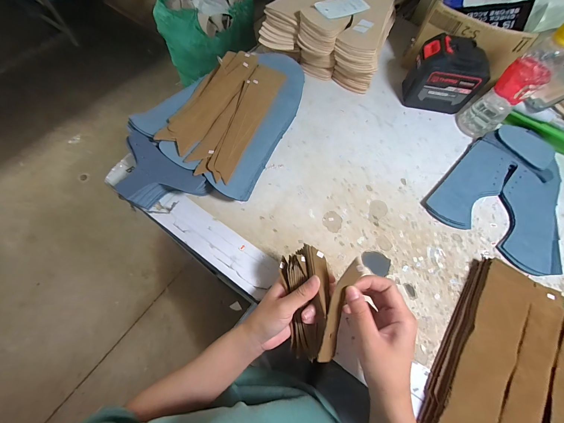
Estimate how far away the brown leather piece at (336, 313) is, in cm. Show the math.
Edge pixels: (357, 257), (319, 362)
True span ≈ 12.1 cm
Apparent span = √((357 - 319)² + (362 - 257)²) = 112 px
Focal length ≈ 260 px
Depth = focal length · true span / apparent span = 260 · 12.1 / 112 = 28.1 cm
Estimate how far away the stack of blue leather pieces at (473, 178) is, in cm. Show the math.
Edge pixels: (516, 126), (517, 269)
True span ≈ 23.9 cm
Apparent span = √((517 - 516)² + (269 - 126)²) = 143 px
Depth = focal length · true span / apparent span = 260 · 23.9 / 143 = 43.5 cm
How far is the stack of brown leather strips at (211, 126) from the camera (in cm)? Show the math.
Edge pixels: (281, 72), (195, 174)
True span ≈ 22.1 cm
Apparent span = √((281 - 195)² + (174 - 72)²) = 133 px
Depth = focal length · true span / apparent span = 260 · 22.1 / 133 = 43.2 cm
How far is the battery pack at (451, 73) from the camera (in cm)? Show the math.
Edge pixels: (404, 78), (490, 78)
True span ≈ 15.8 cm
Apparent span = 490 - 404 = 86 px
Depth = focal length · true span / apparent span = 260 · 15.8 / 86 = 47.8 cm
